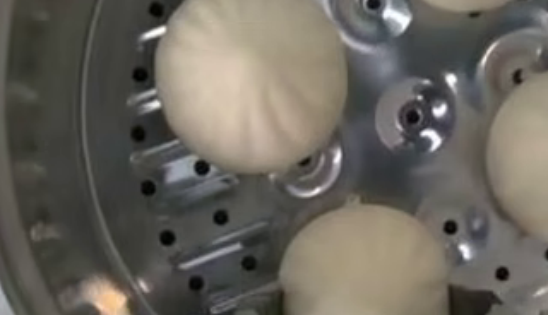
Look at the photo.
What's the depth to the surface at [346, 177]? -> About 22.9 cm.
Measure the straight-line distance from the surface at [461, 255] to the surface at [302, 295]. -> About 6.7 cm.
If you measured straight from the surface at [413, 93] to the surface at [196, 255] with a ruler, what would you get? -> About 11.0 cm.
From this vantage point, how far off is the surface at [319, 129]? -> About 20.9 cm.
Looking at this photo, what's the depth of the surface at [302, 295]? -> About 22.8 cm.
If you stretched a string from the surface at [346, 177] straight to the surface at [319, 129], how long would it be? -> About 3.0 cm.
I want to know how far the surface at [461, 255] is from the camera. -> About 22.4 cm.
